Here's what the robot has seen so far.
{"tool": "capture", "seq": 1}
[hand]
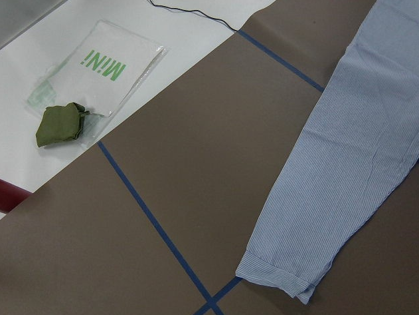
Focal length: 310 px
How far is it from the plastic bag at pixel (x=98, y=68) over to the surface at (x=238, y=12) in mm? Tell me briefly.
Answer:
~436 mm
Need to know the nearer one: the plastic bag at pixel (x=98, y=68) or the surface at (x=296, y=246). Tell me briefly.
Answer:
It looks like the surface at (x=296, y=246) is nearer.
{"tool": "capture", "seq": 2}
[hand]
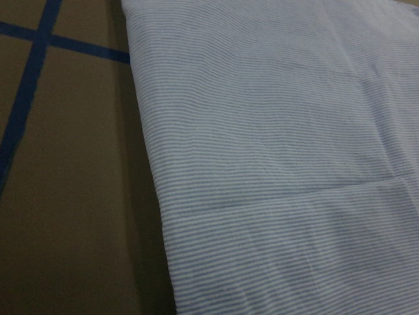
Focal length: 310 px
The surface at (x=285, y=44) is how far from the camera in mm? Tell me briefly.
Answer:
Around 258 mm.
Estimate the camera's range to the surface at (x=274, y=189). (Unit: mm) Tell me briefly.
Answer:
It's about 195 mm away.
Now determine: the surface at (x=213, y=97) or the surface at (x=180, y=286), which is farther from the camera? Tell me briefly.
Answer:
The surface at (x=213, y=97), I'd say.
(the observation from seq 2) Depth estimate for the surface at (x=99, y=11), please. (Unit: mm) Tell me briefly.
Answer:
The depth is 233 mm.
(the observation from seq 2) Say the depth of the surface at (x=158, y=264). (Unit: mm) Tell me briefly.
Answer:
Close to 177 mm.
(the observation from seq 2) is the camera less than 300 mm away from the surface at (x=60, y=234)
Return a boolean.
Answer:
true
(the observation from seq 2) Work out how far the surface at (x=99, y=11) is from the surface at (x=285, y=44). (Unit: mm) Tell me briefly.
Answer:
About 149 mm apart.
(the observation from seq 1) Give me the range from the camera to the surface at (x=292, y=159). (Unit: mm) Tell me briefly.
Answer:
547 mm from the camera.
